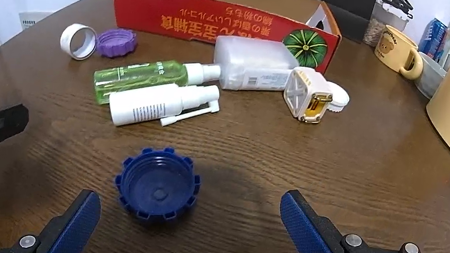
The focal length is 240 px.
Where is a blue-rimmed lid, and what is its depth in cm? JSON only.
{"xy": [158, 185], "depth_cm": 15.9}
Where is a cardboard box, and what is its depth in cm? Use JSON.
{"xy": [178, 3], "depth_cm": 28.4}
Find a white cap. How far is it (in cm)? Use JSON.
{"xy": [199, 73], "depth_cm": 22.6}
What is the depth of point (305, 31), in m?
0.24
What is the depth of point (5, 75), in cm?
25.1
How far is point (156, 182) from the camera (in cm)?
16.0
